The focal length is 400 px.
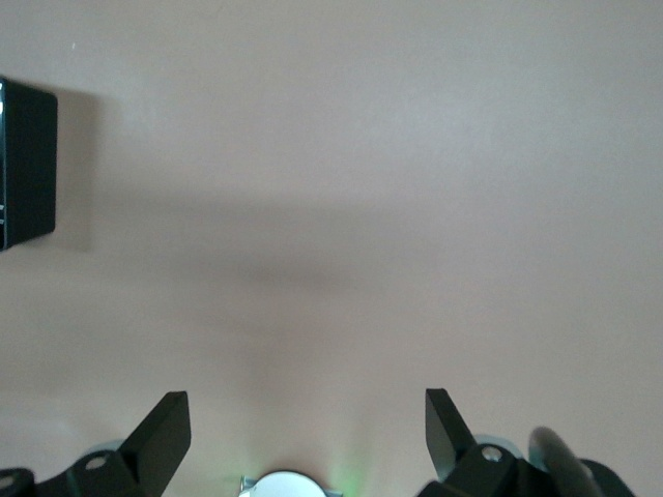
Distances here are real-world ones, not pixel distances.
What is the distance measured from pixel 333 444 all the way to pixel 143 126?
24.01 inches

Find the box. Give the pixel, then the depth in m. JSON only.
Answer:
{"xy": [26, 166], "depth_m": 0.556}

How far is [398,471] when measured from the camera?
2.291 feet

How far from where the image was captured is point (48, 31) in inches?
23.20

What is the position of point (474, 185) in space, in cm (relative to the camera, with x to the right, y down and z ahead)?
(20.4, -9.3, 57.9)

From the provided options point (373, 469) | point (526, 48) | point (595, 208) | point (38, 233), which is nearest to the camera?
point (526, 48)

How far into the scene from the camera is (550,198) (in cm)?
57.2

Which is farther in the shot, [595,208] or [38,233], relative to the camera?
[38,233]

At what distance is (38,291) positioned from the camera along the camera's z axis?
687mm

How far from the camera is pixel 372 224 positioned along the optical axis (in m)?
0.606

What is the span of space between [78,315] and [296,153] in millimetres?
476

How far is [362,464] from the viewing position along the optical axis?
0.702m

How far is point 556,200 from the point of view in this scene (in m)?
0.572

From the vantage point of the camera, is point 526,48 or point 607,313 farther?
point 607,313

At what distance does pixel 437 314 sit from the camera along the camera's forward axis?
2.058 ft

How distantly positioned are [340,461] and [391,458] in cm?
9.0

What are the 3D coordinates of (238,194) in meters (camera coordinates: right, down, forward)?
(-0.147, -0.086, 0.617)

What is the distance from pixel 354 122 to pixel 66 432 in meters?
0.771
